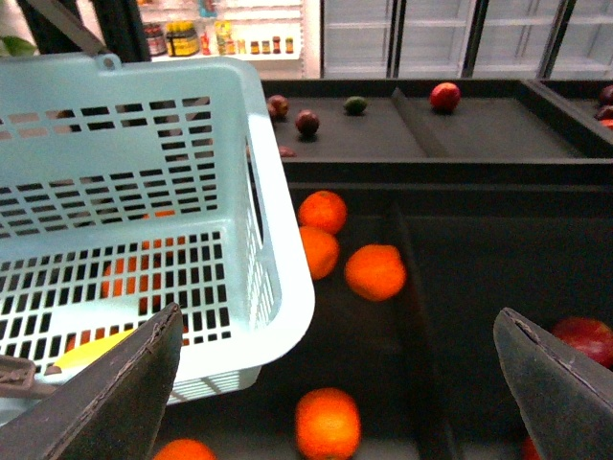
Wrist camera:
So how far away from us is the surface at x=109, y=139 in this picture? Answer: 14.5 in.
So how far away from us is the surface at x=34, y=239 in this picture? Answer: 16.9 in.
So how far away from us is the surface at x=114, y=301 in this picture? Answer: 15.8 in.
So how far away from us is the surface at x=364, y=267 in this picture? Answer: 19.8 in.
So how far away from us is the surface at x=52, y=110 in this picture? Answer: 13.3 in.
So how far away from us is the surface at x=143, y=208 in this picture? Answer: 17.7 in.
